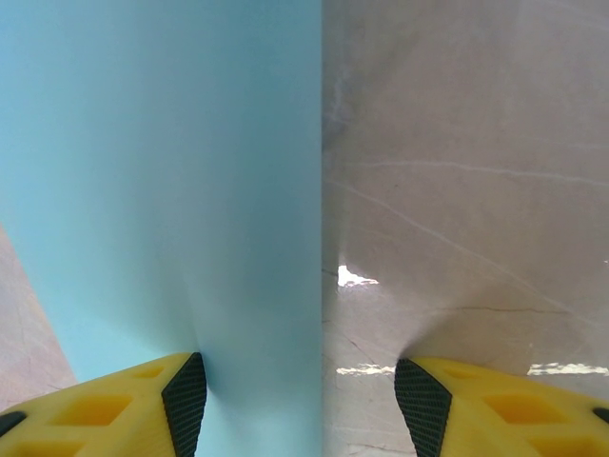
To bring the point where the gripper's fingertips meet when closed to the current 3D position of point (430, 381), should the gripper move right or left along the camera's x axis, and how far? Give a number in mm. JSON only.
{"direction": "right", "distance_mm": 25}

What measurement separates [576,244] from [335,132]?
4.7cm

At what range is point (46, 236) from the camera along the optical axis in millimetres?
98

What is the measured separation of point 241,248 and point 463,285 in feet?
0.15

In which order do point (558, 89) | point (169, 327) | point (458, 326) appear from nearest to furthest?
point (558, 89), point (458, 326), point (169, 327)

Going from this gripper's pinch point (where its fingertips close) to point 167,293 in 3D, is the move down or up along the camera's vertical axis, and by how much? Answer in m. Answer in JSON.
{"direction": "up", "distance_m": 0.019}

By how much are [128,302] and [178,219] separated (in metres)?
0.03

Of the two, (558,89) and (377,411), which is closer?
(558,89)

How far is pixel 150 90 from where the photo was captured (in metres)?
0.07

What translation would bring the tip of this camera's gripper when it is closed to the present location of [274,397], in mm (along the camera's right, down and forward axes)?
(-9, 11, 10)

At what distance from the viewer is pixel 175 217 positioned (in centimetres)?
8.3

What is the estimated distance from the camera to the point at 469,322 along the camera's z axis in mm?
79

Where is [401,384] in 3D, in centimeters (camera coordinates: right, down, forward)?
(2.4, 3.7, 9.0)

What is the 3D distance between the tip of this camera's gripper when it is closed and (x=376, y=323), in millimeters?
22

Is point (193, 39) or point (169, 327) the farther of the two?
point (169, 327)

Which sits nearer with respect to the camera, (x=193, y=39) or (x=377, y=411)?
(x=193, y=39)

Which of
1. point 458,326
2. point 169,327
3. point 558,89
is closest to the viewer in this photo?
point 558,89

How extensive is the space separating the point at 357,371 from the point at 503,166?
59 millimetres

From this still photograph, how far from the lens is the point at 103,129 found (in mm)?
77

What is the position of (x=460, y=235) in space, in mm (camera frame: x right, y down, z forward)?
(30, 1, 70)

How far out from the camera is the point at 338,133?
67 mm

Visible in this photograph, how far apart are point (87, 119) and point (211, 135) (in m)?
0.03

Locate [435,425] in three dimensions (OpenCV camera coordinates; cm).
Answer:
(2.7, 4.0, 7.5)

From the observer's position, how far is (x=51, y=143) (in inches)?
3.24

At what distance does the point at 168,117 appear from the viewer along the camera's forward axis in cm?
7.2

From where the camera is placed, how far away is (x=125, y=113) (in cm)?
7.4

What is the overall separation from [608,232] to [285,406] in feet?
0.28
